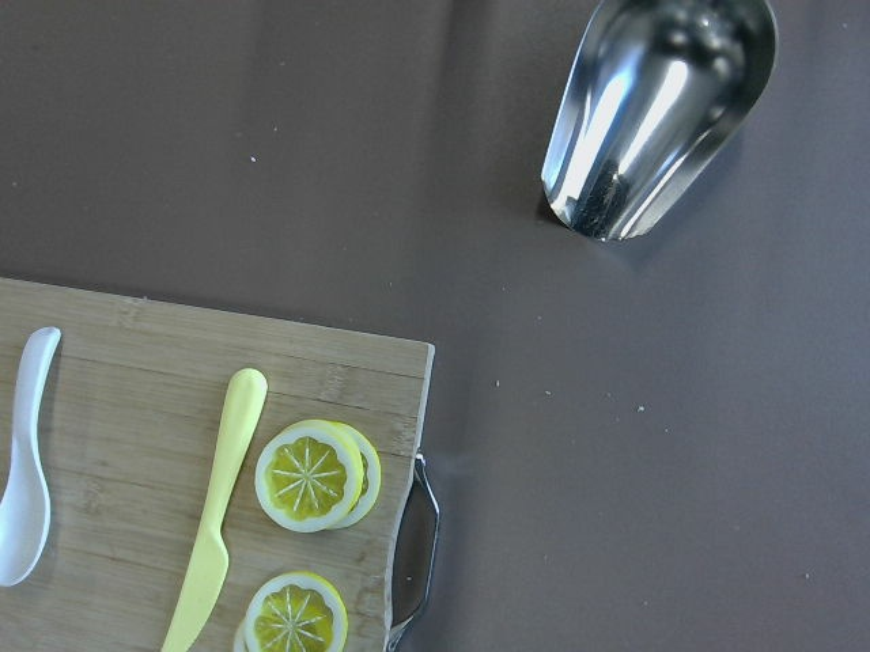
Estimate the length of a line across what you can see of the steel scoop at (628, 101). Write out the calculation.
True size ≈ 8.8 cm
Edge pixels: (568, 82), (728, 135)
Size in pixels = √((728 - 568)² + (135 - 82)²) = 169 px
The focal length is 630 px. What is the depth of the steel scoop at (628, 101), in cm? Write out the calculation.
Depth = focal length · true size / size in pixels = 630 · 8.8 / 169 = 32.8 cm
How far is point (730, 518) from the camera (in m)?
0.341
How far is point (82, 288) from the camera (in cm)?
40.1
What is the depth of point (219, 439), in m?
0.356
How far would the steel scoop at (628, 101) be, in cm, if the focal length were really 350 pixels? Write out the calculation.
Depth = focal length · true size / size in pixels = 350 · 8.8 / 169 = 18.2 cm
